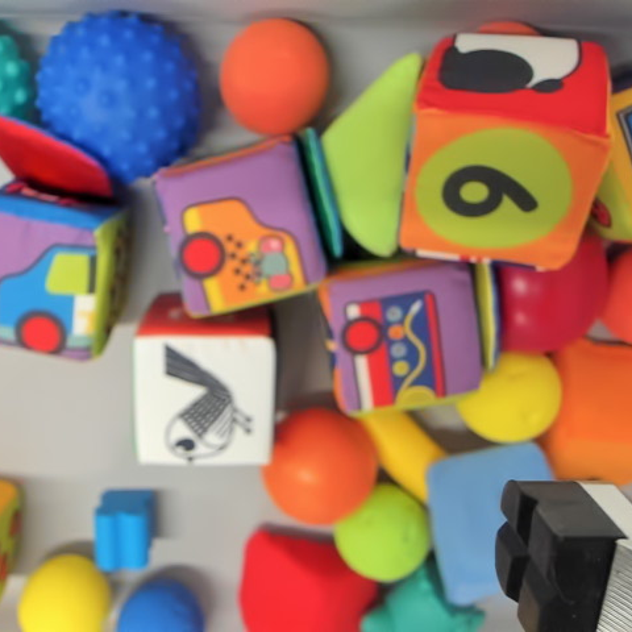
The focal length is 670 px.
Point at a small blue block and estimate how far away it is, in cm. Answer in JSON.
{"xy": [127, 527], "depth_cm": 43.8}
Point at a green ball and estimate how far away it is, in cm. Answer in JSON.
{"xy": [383, 532], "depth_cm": 41.6}
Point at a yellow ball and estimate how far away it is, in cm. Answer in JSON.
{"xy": [62, 595], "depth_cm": 43.7}
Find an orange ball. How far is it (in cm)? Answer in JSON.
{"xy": [274, 73], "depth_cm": 34.7}
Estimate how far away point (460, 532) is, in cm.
39.0
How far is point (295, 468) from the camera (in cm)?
39.7
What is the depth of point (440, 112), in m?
0.282
